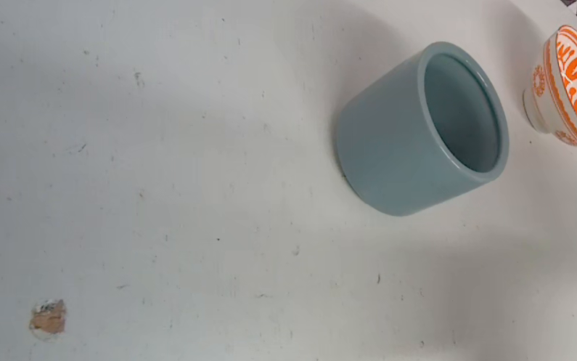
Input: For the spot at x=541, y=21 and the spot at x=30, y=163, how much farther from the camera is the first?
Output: It's 324 mm farther away.
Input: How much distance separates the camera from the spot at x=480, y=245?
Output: Approximately 349 mm.
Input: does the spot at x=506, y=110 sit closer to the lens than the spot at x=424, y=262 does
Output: no
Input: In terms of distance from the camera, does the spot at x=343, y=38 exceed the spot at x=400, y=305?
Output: yes
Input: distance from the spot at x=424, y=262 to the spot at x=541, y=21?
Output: About 399 mm, straight-line.
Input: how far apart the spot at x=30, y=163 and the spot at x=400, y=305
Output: 182 mm
